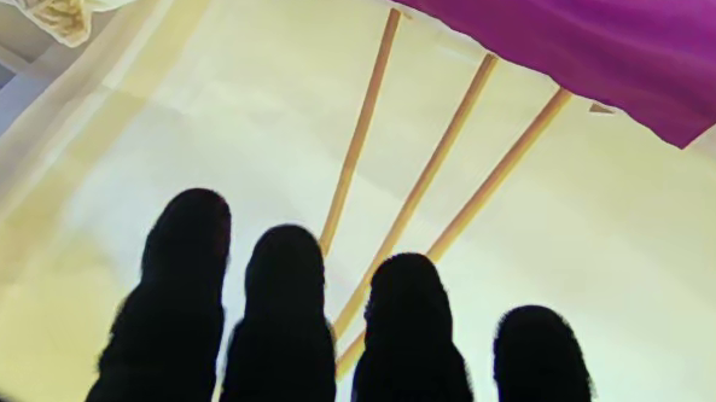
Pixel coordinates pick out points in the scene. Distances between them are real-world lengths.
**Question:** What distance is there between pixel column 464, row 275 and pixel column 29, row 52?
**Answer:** That's roughly 51.5 centimeters.

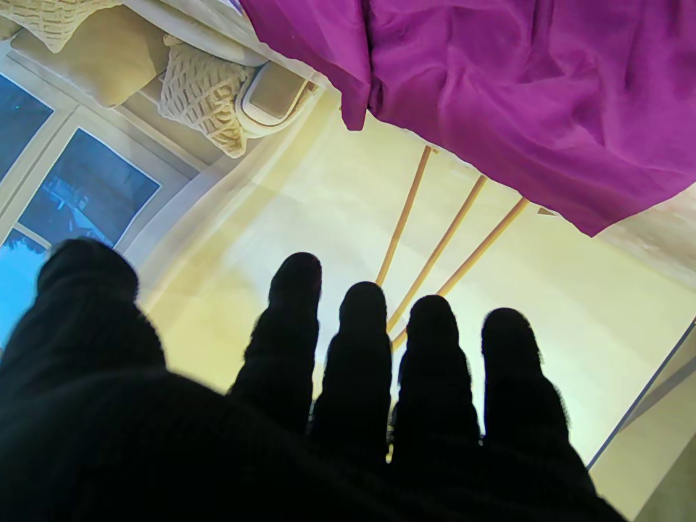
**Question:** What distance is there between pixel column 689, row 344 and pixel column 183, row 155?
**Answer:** That's roughly 80.1 centimeters.

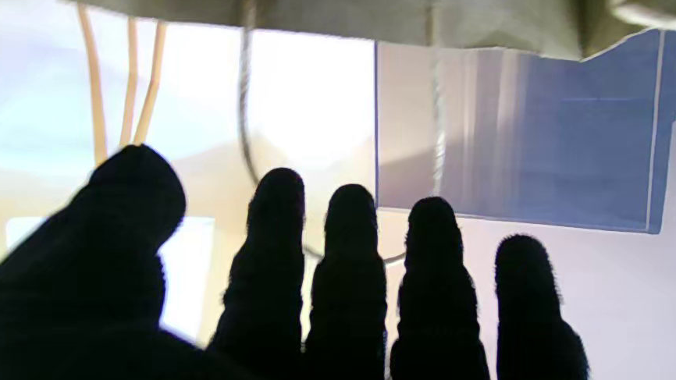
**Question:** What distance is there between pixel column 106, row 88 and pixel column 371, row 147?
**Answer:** That's roughly 35.1 centimeters.

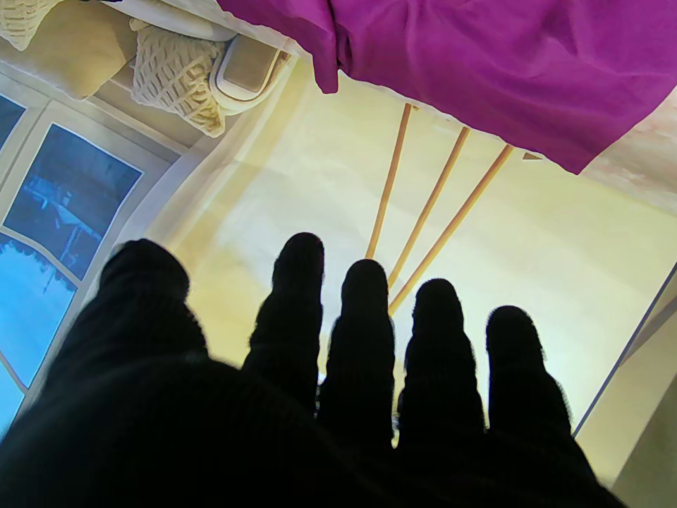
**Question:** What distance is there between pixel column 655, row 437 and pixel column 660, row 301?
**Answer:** That's roughly 38.2 centimeters.

